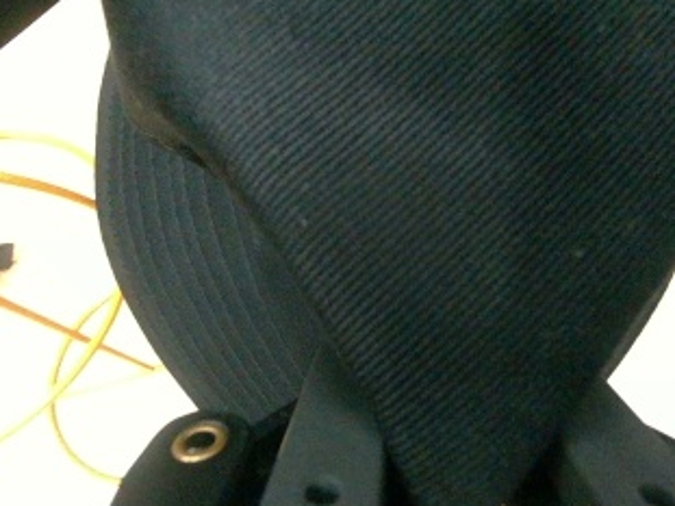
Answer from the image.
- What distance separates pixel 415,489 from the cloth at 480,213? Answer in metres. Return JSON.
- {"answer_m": 0.038}
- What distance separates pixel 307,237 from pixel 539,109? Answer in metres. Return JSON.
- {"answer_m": 0.033}
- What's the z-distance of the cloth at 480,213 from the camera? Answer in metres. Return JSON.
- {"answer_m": 0.058}
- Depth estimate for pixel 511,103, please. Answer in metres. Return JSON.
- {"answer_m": 0.056}
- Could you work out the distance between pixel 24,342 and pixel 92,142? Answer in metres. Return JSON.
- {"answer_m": 0.201}
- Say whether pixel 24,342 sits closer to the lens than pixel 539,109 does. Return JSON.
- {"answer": false}
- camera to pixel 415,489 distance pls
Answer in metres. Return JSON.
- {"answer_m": 0.062}
